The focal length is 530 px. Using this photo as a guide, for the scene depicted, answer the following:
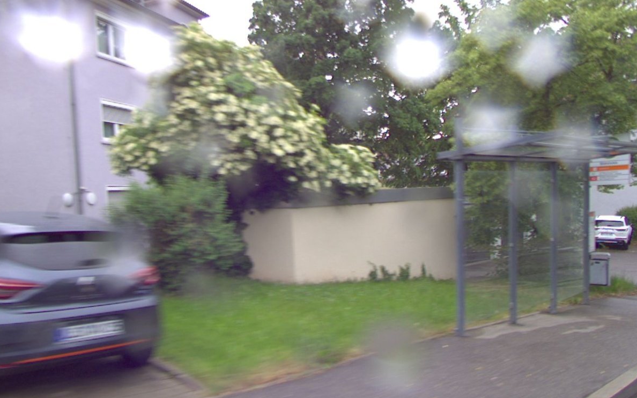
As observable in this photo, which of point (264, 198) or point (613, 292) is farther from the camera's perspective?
point (613, 292)

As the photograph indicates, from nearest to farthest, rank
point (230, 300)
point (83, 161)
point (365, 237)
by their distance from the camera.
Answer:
point (230, 300)
point (365, 237)
point (83, 161)

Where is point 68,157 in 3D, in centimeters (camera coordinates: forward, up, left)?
(1646, 130, 798)

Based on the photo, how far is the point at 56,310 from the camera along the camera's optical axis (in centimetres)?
388

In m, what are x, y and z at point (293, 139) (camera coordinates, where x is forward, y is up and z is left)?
(9.43, 1.00, 0.45)

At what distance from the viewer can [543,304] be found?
31.6 feet

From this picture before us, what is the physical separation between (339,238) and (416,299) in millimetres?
2917

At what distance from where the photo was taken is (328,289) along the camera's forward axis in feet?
28.6

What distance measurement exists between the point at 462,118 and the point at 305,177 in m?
3.73

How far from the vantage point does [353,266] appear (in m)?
11.4

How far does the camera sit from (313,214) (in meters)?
10.6

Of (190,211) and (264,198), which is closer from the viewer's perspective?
(190,211)

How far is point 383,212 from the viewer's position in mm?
12062

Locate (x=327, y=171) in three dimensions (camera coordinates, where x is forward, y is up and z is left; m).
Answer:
(10.42, 0.51, -0.17)

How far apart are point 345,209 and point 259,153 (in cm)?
264

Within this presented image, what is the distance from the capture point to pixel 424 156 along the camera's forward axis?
111 feet

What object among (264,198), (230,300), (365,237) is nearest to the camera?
(230,300)

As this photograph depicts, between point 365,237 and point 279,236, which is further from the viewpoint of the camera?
point 365,237

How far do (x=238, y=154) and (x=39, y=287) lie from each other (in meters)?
5.57

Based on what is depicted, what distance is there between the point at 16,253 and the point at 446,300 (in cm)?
663

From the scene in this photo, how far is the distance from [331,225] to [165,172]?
3460 mm

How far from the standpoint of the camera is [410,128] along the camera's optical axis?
23.4 m

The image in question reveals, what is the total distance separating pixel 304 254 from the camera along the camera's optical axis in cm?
1044
